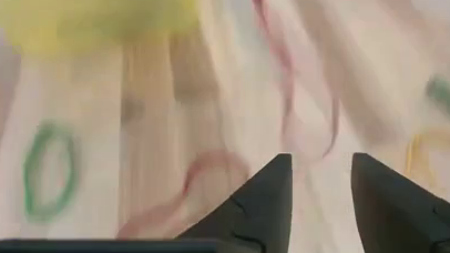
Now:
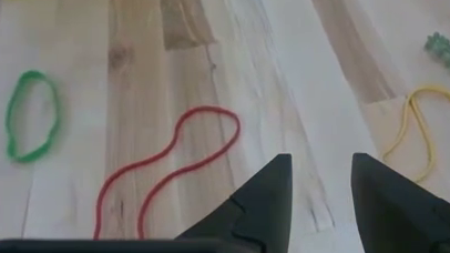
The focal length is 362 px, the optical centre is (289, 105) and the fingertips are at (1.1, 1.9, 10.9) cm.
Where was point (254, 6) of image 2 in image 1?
[259, 55]
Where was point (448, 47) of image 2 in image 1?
[449, 89]
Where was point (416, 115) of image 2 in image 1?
[420, 158]
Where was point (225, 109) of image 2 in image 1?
[233, 157]
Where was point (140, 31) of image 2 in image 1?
[150, 82]
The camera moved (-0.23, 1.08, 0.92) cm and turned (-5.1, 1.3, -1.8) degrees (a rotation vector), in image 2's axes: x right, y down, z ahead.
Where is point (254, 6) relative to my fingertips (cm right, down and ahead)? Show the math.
Match in image 1: (259, 55)
Lens distortion: small, but the parallax is too slight for a reliable depth
Estimated depth ≈ 32.0 cm
Right of the camera = (x − centre x) × depth / focal length = (254 − 289) × 32.0 / 362 = -3.1 cm
Down from the camera = (y − centre y) × depth / focal length = (6 − 105) × 32.0 / 362 = -8.8 cm
Offset = (right, down, depth) − fingertips = (-3.1, -8.8, 32.0) − (1.1, 1.9, 10.9) = (-4.2, -10.7, 21.1) cm
Between the fingers? no
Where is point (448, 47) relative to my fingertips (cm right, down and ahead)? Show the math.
Match in image 1: (449, 89)
Lens distortion: small
Corrected for the turn = (449, 89) rotated by (5.1, -1.3, 1.8) degrees = (441, 62)
Shift in y = 62 − 47 = 15 px
Pixels from centre = 62 − 105 = -43 px
Depth = (focal length × move down − pixels from centre × move ahead) / shift = (362 × 1.08 − (-43) × 0.92) / 15 = (390.96 − (-39.56)) / 15 = 430.52 / 15 = 28.7 cm
Right of the camera = (x − centre x) × depth / focal length = (448 − 289) × 28.7 / 362 = 12.6 cm
Down from the camera = (y − centre y) × depth / focal length = (47 − 105) × 28.7 / 362 = -4.6 cm
Offset = (right, down, depth) − fingertips = (12.6, -4.6, 28.7) − (1.1, 1.9, 10.9) = (11.5, -6.5, 17.8) cm
Between the fingers? no
